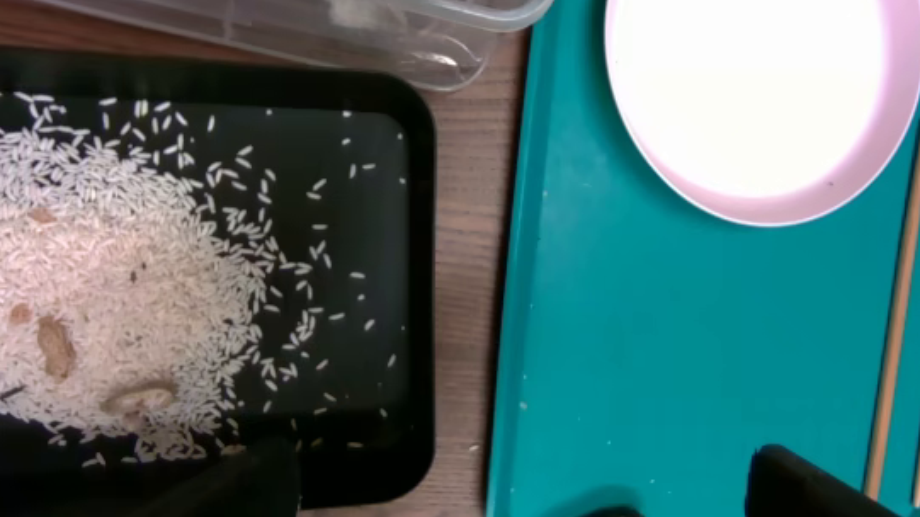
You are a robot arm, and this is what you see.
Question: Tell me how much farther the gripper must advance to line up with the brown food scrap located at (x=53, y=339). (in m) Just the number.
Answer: 0.128

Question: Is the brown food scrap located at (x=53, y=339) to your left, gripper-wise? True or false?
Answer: True

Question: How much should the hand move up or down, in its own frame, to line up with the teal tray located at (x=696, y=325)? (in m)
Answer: down 0.093

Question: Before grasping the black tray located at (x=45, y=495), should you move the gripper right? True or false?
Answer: False

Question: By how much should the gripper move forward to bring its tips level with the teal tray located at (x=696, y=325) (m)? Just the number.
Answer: 0.195

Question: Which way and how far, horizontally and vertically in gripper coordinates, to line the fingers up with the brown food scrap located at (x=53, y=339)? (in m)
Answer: left 0.204; down 0.059

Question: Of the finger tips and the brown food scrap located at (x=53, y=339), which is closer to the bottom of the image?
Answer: The finger tips

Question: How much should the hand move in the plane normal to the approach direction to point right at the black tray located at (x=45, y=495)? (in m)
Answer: left 0.211; down 0.123

